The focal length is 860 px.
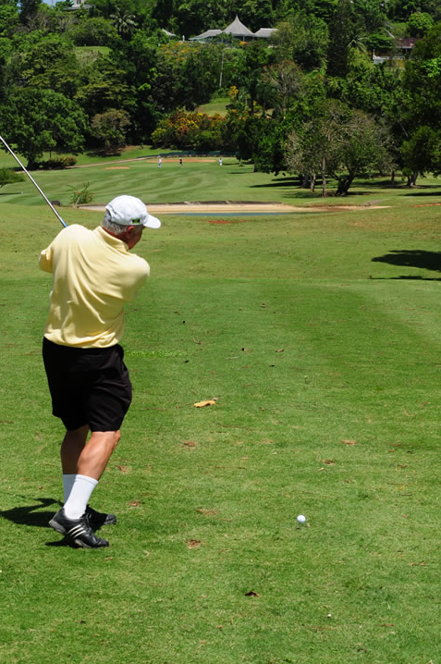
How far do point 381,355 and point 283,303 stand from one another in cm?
637

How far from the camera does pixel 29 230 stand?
39.8m

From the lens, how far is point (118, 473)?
8017mm

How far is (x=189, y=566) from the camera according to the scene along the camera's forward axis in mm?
5870

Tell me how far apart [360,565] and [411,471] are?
2.46 metres

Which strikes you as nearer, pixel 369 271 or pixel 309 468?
pixel 309 468

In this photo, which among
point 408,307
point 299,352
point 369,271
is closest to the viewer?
point 299,352

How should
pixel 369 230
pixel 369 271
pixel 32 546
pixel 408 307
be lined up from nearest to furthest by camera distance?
1. pixel 32 546
2. pixel 408 307
3. pixel 369 271
4. pixel 369 230

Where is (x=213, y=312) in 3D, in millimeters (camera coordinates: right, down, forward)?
(-166, -445, 19264)

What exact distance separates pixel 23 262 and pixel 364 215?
25603mm

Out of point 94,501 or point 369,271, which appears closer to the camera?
point 94,501

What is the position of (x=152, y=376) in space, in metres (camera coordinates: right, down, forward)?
(-0.99, 0.65, 12.47)

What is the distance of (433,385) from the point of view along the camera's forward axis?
12249 mm

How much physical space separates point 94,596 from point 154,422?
15.2 ft

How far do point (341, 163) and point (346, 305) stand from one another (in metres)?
54.8

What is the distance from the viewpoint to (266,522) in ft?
22.2

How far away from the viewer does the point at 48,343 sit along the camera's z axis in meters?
6.30

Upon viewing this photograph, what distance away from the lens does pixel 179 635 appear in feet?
16.0

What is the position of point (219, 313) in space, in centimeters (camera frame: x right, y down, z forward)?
(-2, -40, 1895)

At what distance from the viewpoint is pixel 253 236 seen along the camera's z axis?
43086mm

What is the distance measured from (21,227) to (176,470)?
1337 inches

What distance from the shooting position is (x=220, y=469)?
8222mm

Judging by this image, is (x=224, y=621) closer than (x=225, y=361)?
Yes
